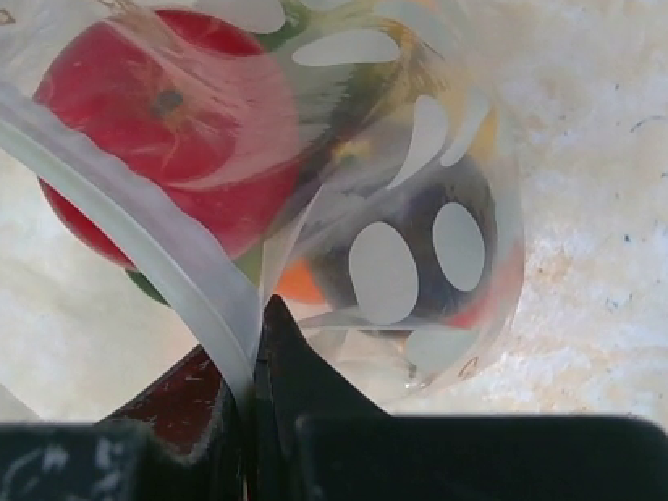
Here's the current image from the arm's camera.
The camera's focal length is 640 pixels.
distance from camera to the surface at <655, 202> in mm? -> 328 millimeters
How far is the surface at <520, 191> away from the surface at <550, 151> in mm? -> 25 millimeters
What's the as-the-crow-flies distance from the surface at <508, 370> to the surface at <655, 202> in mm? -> 113 millimeters
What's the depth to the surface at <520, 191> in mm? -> 333 millimeters
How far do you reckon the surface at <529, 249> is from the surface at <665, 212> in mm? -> 67 millimeters
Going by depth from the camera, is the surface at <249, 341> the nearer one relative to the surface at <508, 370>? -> yep
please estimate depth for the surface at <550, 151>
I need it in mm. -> 328 millimeters
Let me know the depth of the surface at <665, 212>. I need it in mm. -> 329 millimeters
